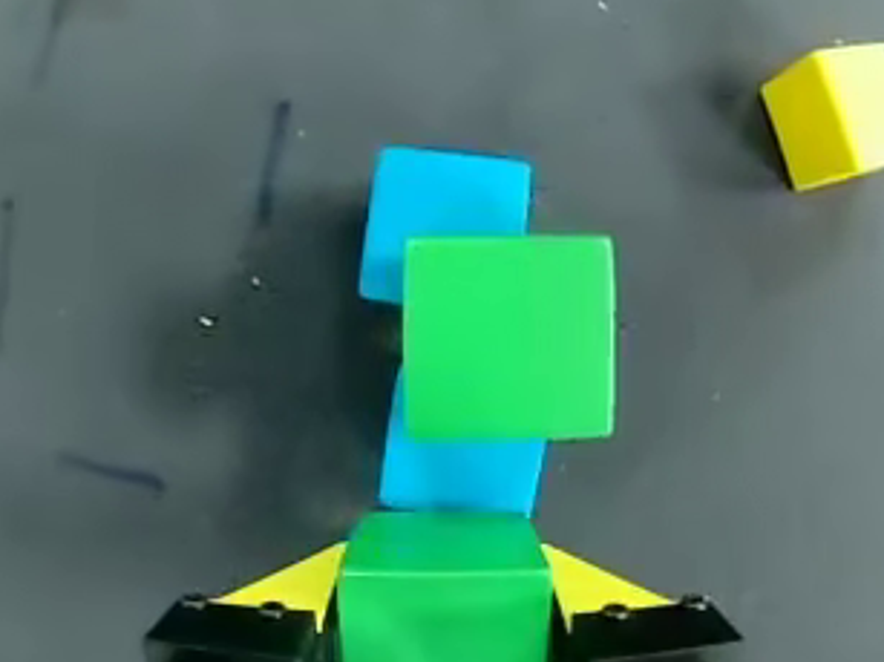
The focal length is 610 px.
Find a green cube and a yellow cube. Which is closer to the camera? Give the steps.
Green cube: at (508, 318), depth ≈ 8.4 cm
Yellow cube: at (839, 107), depth ≈ 11.2 cm
Compare the depths: 8.4 < 11.2
Answer: green cube
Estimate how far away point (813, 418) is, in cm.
14.4
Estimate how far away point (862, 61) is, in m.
0.11
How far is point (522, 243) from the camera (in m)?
0.09
